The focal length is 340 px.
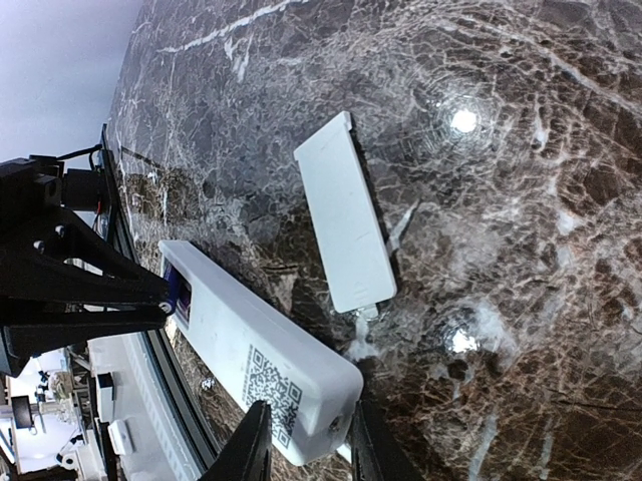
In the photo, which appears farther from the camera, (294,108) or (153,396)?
(153,396)

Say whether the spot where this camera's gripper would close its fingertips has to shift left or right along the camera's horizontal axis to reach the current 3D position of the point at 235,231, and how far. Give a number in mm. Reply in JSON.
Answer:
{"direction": "left", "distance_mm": 37}

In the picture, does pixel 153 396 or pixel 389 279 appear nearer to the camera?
pixel 389 279

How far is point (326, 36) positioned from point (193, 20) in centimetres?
18.1

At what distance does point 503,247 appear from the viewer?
73 millimetres

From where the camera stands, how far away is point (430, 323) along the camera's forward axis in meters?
0.087

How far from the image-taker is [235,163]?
0.533 feet

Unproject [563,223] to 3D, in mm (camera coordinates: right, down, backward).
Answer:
(56, -4, -62)

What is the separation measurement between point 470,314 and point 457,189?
0.104ft

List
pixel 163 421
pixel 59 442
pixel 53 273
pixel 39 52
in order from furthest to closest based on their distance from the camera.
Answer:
pixel 59 442 → pixel 39 52 → pixel 163 421 → pixel 53 273

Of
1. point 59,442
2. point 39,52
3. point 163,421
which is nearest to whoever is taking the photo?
point 163,421

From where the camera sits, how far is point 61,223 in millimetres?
139

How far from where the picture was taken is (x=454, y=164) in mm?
82

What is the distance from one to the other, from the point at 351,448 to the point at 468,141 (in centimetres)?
10.4

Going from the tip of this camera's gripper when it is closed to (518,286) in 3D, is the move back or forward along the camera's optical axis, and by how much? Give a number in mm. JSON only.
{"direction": "back", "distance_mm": 24}

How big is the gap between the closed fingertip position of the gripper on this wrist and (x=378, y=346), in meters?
0.029

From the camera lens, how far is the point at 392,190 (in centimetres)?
9.7

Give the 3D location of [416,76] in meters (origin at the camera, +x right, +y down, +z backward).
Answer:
(0.031, -0.048, -0.089)

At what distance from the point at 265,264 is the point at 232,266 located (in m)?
0.029

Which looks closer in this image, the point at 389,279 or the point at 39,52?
the point at 389,279

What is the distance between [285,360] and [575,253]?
83 mm

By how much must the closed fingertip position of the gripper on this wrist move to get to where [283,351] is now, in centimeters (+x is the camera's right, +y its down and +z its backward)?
(-0.9, -1.8, -0.9)

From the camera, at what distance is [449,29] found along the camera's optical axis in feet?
0.262

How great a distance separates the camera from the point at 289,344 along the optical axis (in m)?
0.106

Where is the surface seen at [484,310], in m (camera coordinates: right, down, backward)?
(0.042, 0.017, -0.076)

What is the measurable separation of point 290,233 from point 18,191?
0.133m

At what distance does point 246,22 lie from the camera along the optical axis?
0.163m
